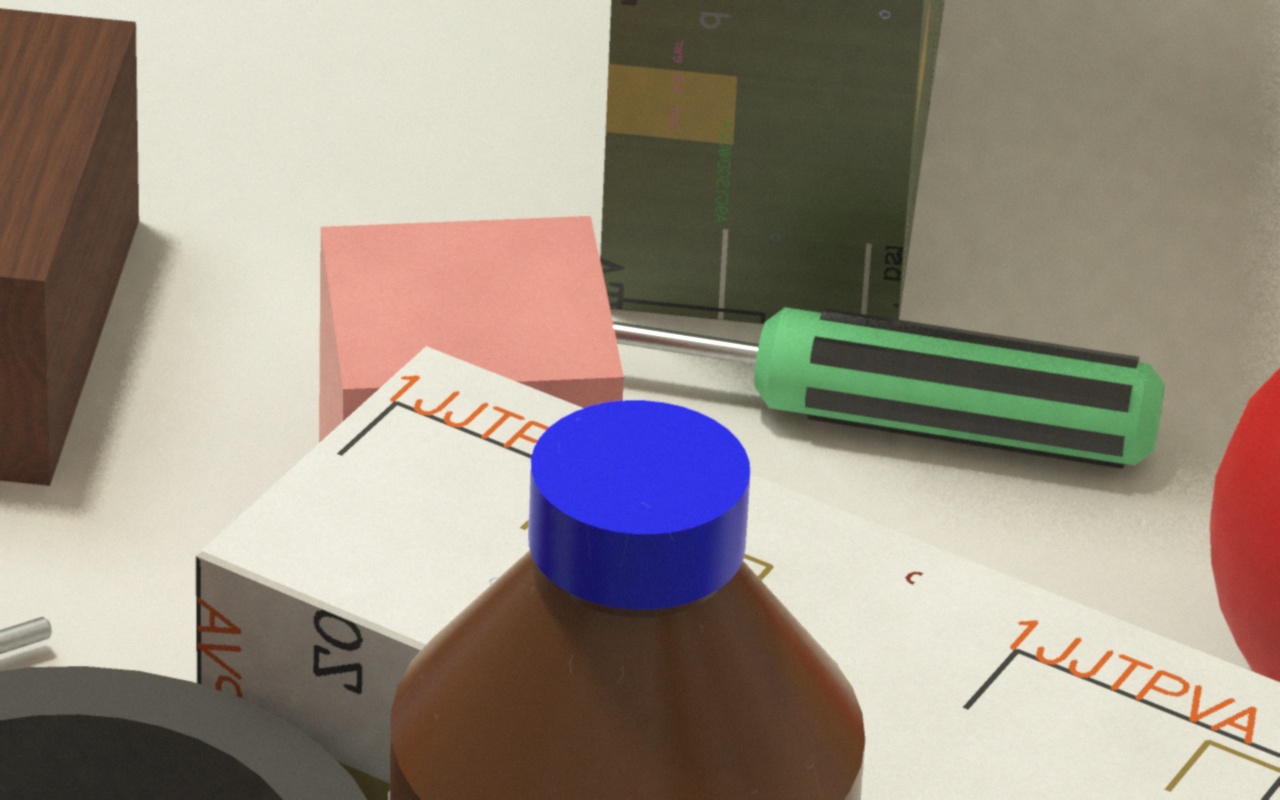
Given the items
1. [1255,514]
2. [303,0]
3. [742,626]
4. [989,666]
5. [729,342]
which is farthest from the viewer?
[303,0]

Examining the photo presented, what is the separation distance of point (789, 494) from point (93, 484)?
16.2 cm

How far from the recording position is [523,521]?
3.012ft

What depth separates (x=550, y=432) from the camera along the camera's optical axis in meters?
0.80

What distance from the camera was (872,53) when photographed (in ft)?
3.42

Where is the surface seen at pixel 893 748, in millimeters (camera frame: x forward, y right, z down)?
(877, 38, 52)

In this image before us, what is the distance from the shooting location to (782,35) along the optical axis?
104.3 centimetres

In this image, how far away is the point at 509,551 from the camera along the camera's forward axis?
35.90 inches

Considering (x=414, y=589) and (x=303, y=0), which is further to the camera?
(x=303, y=0)

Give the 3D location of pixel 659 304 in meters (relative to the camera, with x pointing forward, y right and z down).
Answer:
(1.081, 0.004, -0.018)

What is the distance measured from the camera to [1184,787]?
2.863 feet

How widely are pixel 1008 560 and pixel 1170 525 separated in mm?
31

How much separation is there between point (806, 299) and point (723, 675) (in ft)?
0.93

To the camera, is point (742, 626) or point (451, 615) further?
point (451, 615)

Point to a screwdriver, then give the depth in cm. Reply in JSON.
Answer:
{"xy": [942, 383], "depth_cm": 104.3}

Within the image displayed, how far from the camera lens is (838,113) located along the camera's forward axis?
1.05 metres

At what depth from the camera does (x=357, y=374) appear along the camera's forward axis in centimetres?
98.5

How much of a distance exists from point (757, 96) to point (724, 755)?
0.890ft
